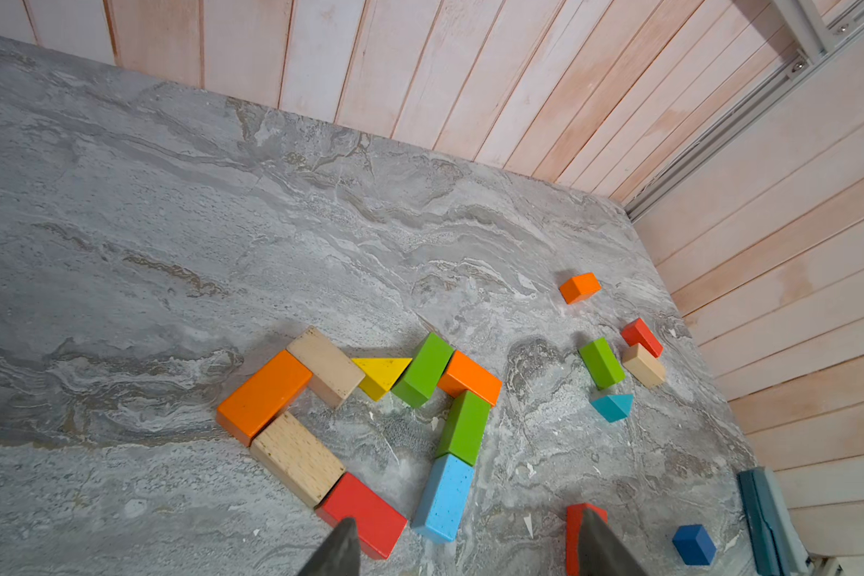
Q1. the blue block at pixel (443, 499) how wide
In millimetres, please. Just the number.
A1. 36

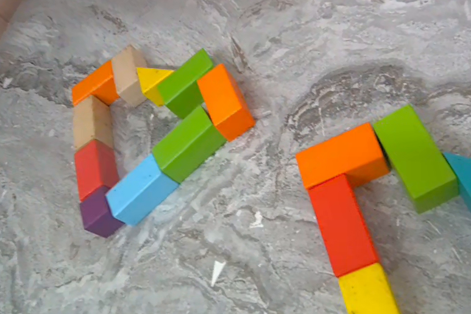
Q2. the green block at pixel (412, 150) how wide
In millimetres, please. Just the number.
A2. 30

